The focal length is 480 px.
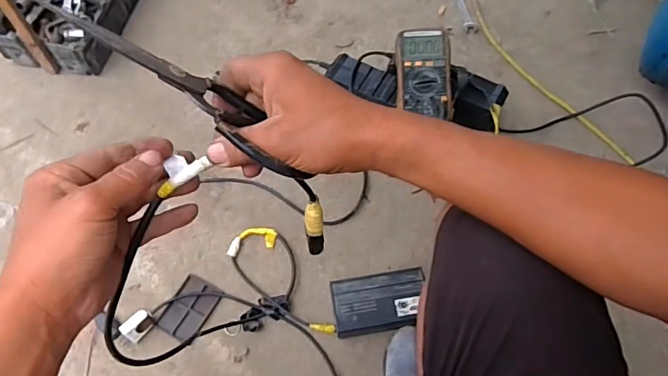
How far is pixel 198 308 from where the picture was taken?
0.730 meters

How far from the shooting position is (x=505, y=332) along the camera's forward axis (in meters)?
0.333

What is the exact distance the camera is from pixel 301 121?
306 millimetres

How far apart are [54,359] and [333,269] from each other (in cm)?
51.8

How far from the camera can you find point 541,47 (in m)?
0.906

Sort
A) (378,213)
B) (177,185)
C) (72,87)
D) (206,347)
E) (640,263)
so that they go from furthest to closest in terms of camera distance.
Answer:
1. (72,87)
2. (378,213)
3. (206,347)
4. (177,185)
5. (640,263)

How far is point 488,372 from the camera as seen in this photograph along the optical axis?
341 millimetres

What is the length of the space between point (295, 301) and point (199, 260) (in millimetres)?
168

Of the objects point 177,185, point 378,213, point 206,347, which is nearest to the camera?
point 177,185

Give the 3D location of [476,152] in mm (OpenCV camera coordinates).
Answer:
(90, -22, 300)

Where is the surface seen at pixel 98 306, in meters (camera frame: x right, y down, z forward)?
(-0.147, 0.074, 0.300)

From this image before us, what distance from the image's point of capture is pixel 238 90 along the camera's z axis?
0.342m

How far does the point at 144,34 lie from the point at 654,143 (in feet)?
3.055

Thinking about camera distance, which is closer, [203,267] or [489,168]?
[489,168]

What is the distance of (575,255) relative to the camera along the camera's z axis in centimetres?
29.1

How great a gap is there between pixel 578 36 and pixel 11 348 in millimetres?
977

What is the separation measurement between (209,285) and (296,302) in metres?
0.140

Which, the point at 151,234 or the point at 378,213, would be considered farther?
the point at 378,213

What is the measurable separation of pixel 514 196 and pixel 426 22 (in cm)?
73.2

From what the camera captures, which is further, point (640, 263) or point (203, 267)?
point (203, 267)

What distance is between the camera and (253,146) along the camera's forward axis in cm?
31.2

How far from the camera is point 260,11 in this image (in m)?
0.972

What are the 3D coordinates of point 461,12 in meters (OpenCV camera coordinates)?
(0.250, -0.347, 0.943)
